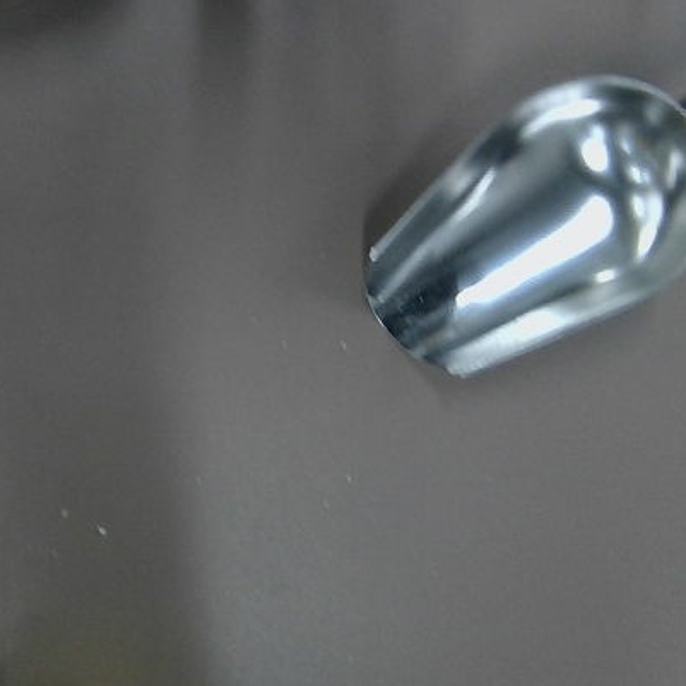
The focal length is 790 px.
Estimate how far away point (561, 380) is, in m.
0.367
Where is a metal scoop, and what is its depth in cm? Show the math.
Position in the image: (575, 209)
Edges: (540, 92), (635, 301)
Apparent size = sqrt((635 - 540)^2 + (301 - 92)^2) = 230 px
True size: about 9.7 cm
Distance from the camera = focal length * true size / apparent size = 790 * 9.7 / 230 = 33.3 cm
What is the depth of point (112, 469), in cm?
37.2
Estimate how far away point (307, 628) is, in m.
0.372
